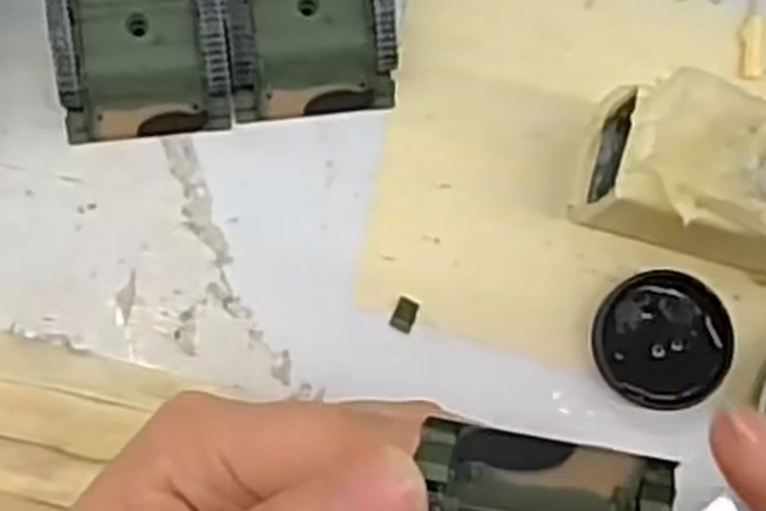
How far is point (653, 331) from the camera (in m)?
0.281
